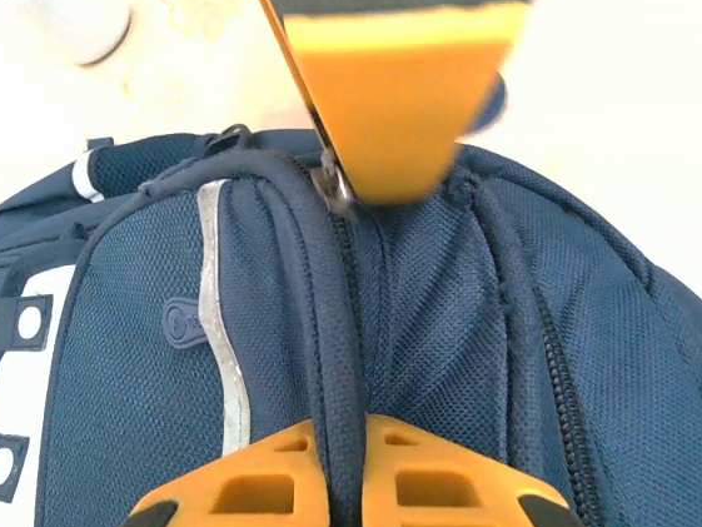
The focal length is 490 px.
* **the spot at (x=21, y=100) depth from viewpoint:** 0.454 m
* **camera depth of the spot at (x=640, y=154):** 0.226 m
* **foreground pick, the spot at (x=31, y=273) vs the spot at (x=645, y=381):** The spot at (x=645, y=381)
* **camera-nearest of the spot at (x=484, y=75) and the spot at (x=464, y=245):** The spot at (x=484, y=75)
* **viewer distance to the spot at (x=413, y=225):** 0.119 m
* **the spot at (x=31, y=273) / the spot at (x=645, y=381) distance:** 0.239 m
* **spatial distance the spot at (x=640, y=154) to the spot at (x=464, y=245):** 0.161 m
